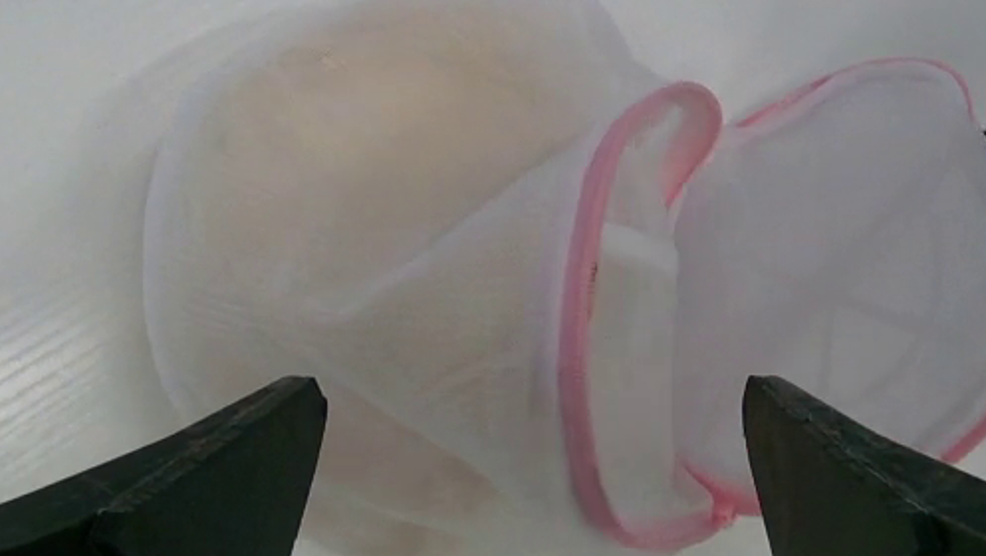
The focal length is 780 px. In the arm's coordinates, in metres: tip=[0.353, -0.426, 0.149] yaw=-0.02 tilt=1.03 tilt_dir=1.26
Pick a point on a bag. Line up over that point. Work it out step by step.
Bag: at (429, 203)
Where the gripper would land: (395, 380)
Error right in the picture ≈ 0.013 m
Error up in the picture ≈ 0.059 m
Picture right, in the arm's axes = (cos(yaw), sin(yaw)) = (cos(-0.02), sin(-0.02)) = (1.000, -0.020)
Picture up, in the arm's axes = (-sin(yaw), cos(yaw)) = (0.020, 1.000)
Move = error right × picture right + error up × picture up = 0.013 × (1.000, -0.020) + 0.059 × (0.020, 1.000) = (0.014, 0.059) m
Target = tip + move = (0.353, -0.426) + (0.014, 0.059) = (0.367, -0.367) m
Length of the move = √(0.014² + 0.059²) = 0.061 m
Lined up before moving (within 0.02 m)? 0.061 ≥ 0.02, so no
